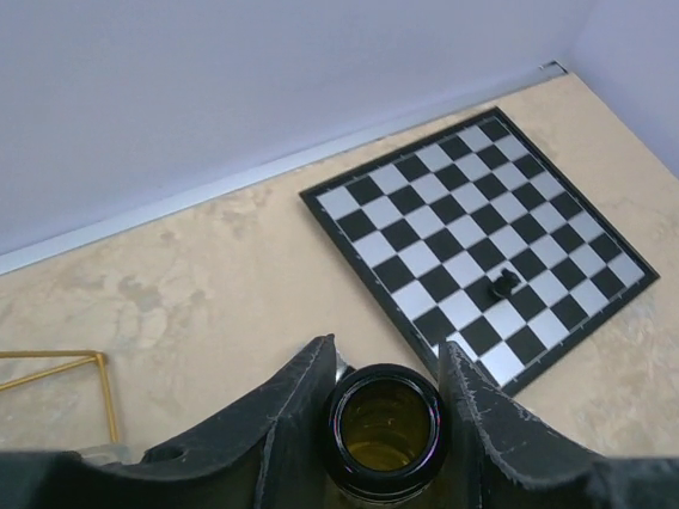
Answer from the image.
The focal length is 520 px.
Of the point at (110, 390) and the point at (569, 138), the lower depth value goes to the point at (110, 390).
Of the point at (216, 445) and the point at (199, 92), the lower depth value goes to the point at (216, 445).
Of the point at (522, 85) and the point at (473, 336), the lower depth value goes to the point at (473, 336).
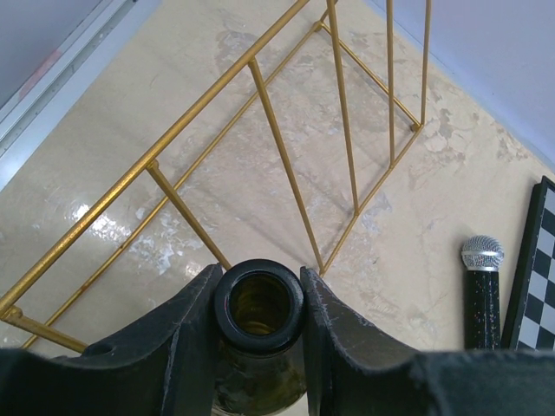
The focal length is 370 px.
Of the point at (504, 85) and the point at (67, 170), the lower depth value goes to the point at (67, 170).
Of the point at (189, 74) and the point at (477, 20), the lower depth value goes to the point at (189, 74).
Of the point at (19, 116) and the point at (528, 100), the lower depth value goes to the point at (19, 116).
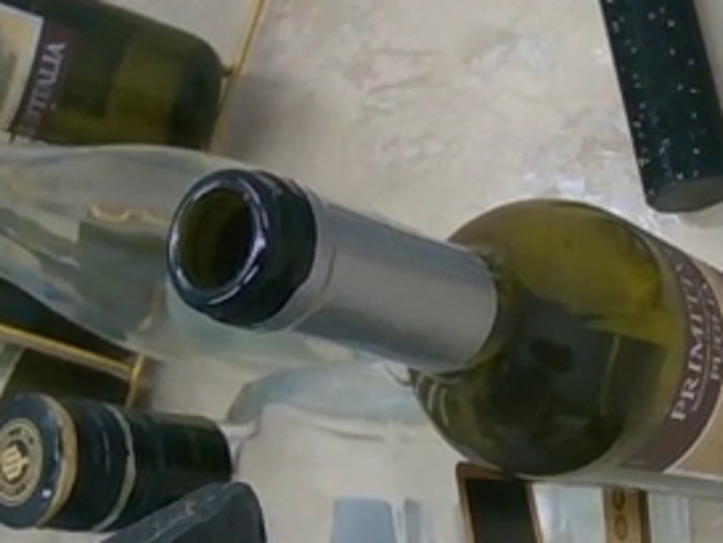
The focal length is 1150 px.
Of the point at (660, 305) and the point at (176, 54), the lower depth value goes to the point at (660, 305).
Of the point at (152, 451) and the point at (252, 33), the lower depth value goes to the point at (152, 451).
Of the point at (406, 337) and the point at (668, 154), the lower depth value goes to the point at (406, 337).
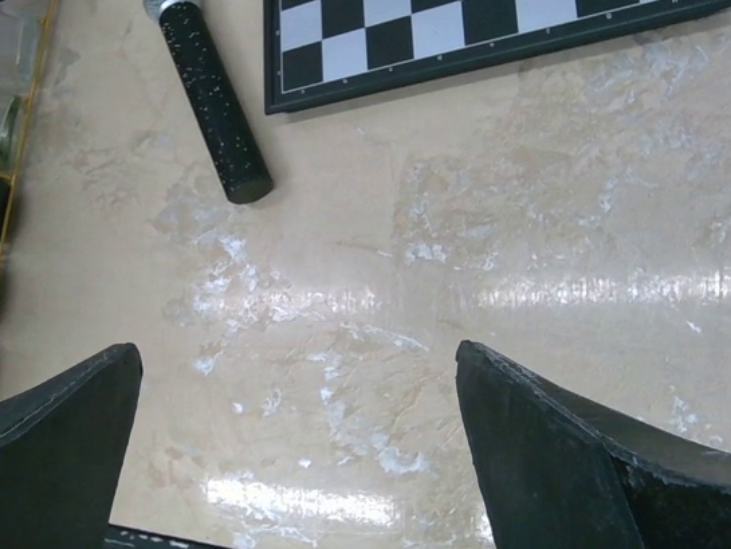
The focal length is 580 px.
Of the point at (208, 407) and the point at (564, 263), the lower depth value goes to the point at (564, 263).
Of the point at (555, 471) and the point at (492, 336), the lower depth value goes to the point at (555, 471).
Of the point at (83, 435) and the point at (431, 430), the lower depth value goes to the point at (83, 435).
